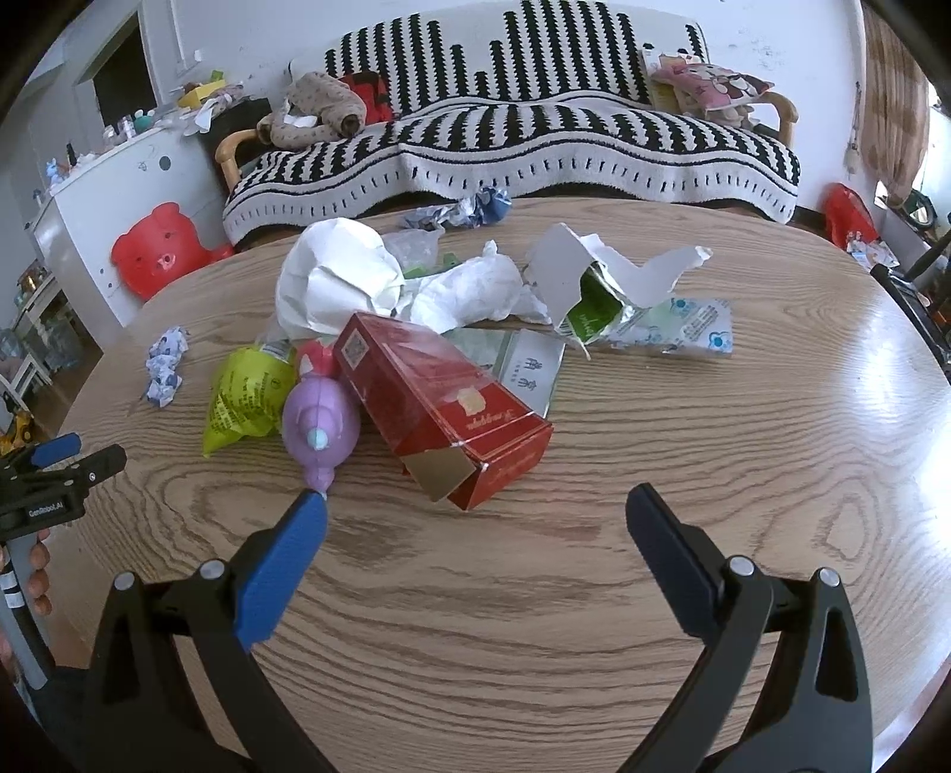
Input: Which direction, right or left, would a robot push the tissue pack to get it to the purple toy?
Output: Left.
Input: i need to know: does the purple toy go farther from the camera or closer to the camera when it's moved to the paper at pixel 165,364?
Output: Farther.
Input: The purple toy is fixed in place; which horizontal direction should the paper at pixel 165,364 be shifted to reach it?
Output: Right.
Input: Which 3D move takes the paper at pixel 165,364 to the green bag at pixel 247,393, stated as camera left/right, up/down and forward/back distances? A rough figure will do.
Output: Right by 16 cm, then down by 3 cm, then back by 7 cm.
